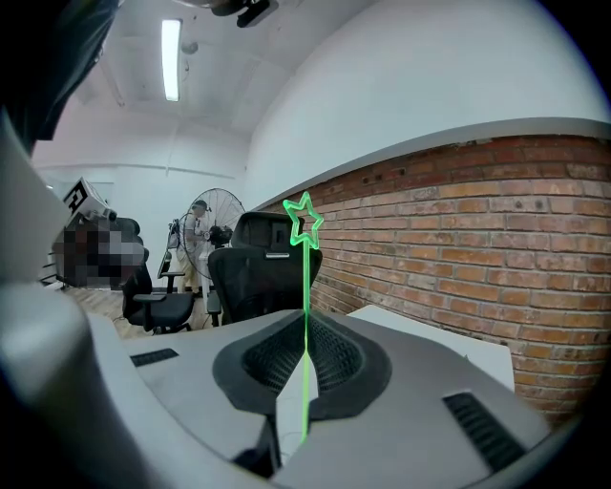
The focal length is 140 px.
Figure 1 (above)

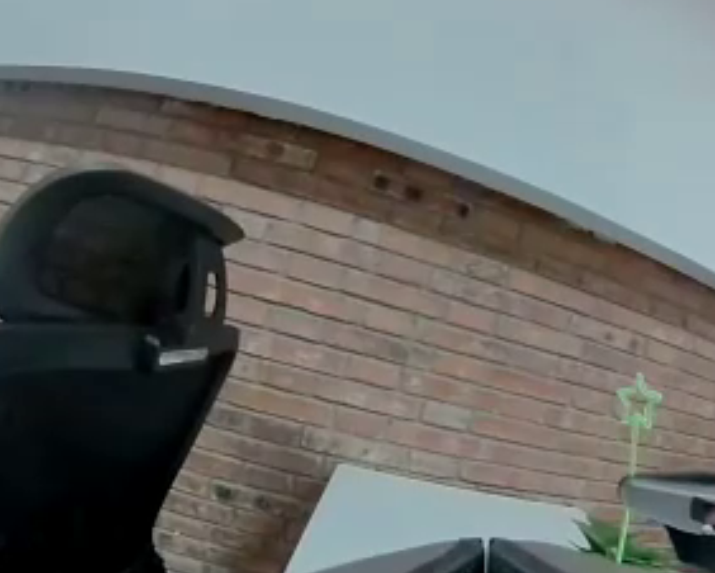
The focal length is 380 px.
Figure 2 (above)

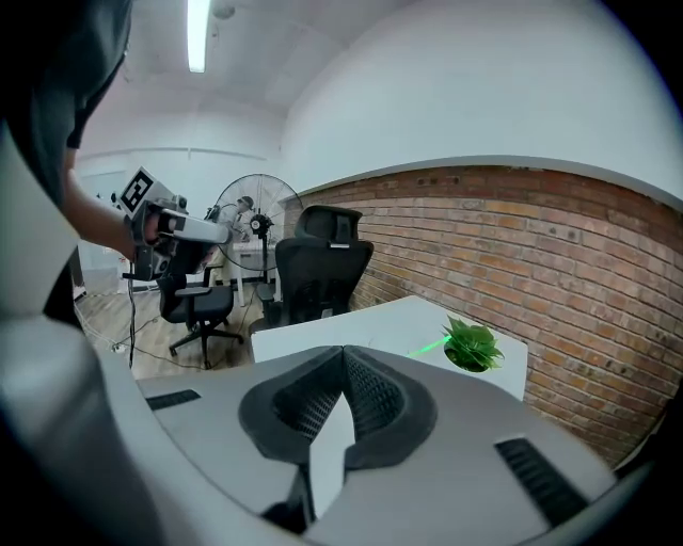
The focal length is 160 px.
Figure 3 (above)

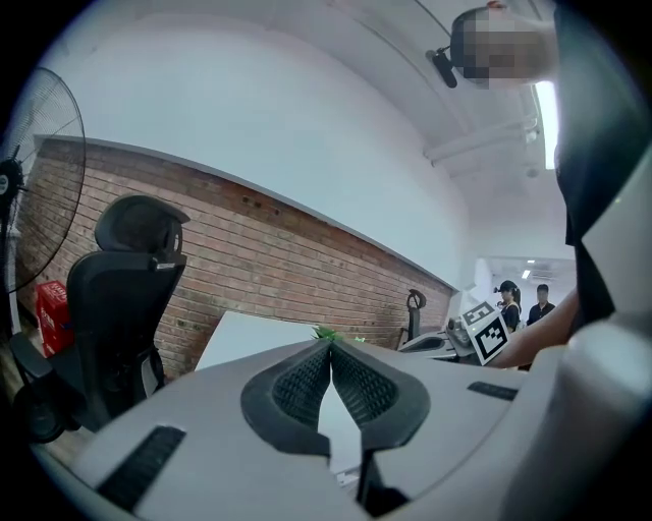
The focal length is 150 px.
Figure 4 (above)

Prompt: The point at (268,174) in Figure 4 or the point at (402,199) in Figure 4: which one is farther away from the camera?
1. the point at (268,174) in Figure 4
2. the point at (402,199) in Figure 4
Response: 2

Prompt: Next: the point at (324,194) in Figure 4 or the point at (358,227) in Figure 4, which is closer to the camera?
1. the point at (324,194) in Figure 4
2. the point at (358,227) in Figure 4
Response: 1

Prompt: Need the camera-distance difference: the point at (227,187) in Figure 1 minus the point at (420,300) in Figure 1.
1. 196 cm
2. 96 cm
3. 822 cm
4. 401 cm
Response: 1

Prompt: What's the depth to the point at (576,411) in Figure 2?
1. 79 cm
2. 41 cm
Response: 1

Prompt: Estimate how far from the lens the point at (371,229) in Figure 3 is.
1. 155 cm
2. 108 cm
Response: 2

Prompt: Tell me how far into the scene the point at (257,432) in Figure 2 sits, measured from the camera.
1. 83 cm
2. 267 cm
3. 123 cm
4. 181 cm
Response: 1

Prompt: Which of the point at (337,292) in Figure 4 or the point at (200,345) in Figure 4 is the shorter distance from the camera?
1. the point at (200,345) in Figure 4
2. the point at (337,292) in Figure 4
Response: 1

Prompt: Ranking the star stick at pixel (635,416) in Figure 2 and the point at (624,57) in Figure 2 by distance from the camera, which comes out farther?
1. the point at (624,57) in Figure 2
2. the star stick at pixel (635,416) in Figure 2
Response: 1

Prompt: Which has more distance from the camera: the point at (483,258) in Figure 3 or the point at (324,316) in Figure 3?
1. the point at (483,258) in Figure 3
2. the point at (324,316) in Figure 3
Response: 2

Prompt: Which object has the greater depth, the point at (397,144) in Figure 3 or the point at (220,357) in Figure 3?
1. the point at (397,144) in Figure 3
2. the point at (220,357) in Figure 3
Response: 2

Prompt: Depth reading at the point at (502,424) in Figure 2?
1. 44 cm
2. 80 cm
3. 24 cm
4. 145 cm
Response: 2

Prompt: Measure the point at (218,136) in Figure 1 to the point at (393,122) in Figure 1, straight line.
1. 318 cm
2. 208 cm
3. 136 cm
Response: 1

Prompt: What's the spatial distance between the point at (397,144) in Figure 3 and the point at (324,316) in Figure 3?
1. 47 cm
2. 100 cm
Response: 2

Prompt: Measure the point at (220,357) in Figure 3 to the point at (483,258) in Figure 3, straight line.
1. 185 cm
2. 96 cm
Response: 1

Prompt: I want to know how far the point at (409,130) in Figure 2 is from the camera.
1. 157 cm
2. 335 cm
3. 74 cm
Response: 3

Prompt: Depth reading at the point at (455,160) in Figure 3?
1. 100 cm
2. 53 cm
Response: 2

